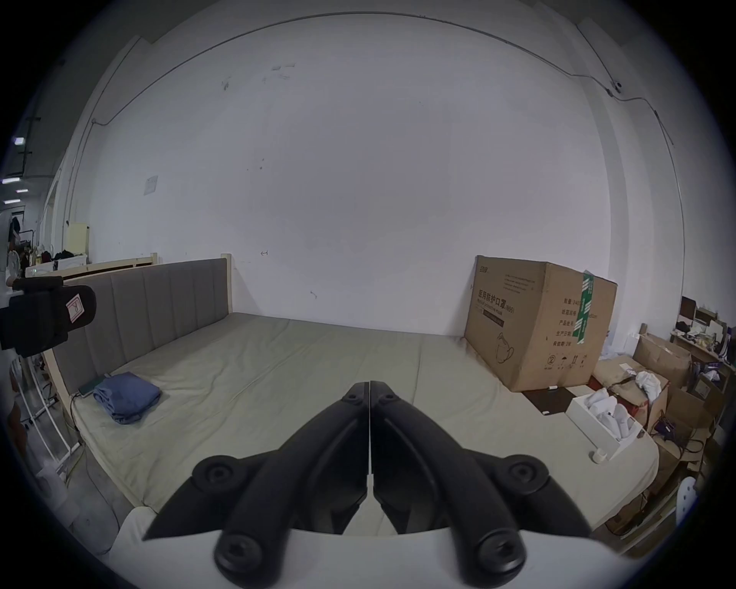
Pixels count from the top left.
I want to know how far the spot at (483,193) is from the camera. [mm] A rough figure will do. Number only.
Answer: 1075
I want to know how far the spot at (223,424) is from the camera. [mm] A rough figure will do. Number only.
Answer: 403
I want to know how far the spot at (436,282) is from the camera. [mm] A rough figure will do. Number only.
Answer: 1196
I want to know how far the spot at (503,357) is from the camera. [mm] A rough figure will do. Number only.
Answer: 773
